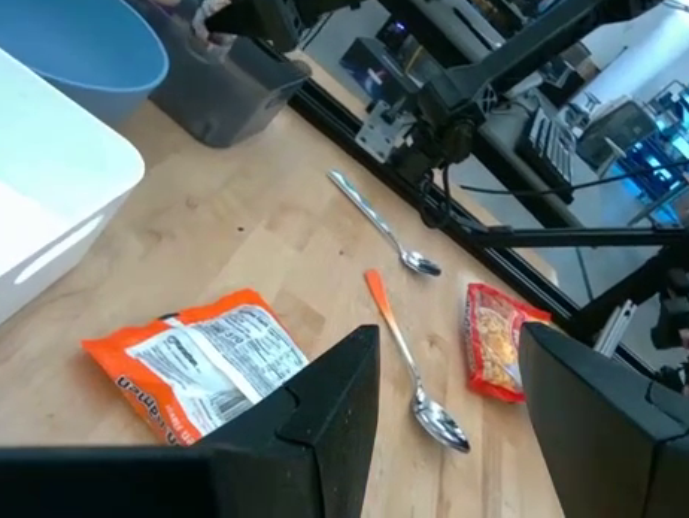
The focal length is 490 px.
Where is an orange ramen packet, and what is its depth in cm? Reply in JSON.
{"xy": [194, 366], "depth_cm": 28.0}
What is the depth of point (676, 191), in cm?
441.9
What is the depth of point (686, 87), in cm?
424.6
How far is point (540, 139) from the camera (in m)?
1.014
